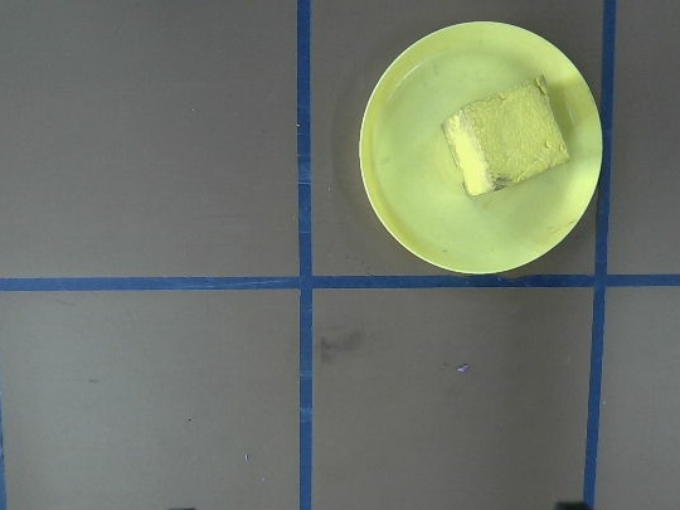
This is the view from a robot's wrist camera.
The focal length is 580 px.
Seen from the camera, the yellow block lies at a depth of 39 cm.
From where the picture was taken, the yellow plate is about 45 cm away.
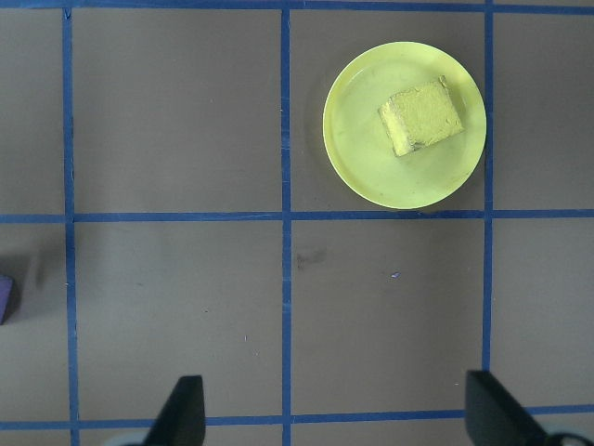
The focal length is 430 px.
Seen from the camera, the yellow plate lies at a depth of 49 cm.
From where the picture was taken, the yellow block is about 43 cm away.
